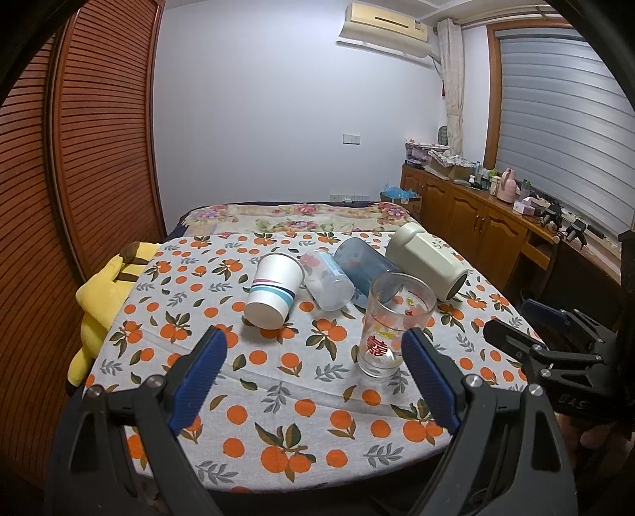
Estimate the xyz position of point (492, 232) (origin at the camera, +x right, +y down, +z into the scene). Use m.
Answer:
(1.174, -0.212, 1.297)

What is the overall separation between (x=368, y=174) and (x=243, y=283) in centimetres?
227.9

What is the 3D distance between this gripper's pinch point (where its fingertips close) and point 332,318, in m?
0.204

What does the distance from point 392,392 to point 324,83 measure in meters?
2.356

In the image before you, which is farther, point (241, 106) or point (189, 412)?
point (241, 106)

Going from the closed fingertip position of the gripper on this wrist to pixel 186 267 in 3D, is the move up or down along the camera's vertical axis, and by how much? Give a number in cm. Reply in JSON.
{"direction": "up", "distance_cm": 2.8}

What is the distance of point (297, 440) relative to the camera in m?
0.182

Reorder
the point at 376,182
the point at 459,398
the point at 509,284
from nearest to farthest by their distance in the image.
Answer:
the point at 459,398
the point at 509,284
the point at 376,182

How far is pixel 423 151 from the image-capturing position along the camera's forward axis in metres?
1.947

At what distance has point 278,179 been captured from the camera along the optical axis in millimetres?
2212

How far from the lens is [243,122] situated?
185.0 centimetres

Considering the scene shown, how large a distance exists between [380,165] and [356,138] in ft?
1.267

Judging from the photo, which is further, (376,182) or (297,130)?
(376,182)

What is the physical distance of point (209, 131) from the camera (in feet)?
5.987

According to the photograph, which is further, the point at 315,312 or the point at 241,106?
the point at 241,106

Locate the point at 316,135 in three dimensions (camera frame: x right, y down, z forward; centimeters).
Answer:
(1.1, -119.0, 204.9)

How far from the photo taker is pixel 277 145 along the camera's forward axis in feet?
6.674

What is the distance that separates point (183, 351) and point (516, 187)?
77.83 inches

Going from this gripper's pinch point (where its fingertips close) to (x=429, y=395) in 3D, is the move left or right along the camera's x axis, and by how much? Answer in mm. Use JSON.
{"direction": "right", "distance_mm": 45}

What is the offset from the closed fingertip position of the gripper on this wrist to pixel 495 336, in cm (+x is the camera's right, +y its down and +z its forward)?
(12.9, 1.7, 0.2)

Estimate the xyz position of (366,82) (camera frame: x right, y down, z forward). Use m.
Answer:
(0.487, -1.723, 1.813)

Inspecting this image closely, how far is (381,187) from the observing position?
2444 millimetres

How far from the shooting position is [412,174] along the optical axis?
2.181 meters

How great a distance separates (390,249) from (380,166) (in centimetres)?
221.0

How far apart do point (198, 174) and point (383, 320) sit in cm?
233.1

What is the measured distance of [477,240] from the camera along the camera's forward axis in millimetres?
1444

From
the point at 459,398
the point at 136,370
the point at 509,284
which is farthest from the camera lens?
the point at 509,284
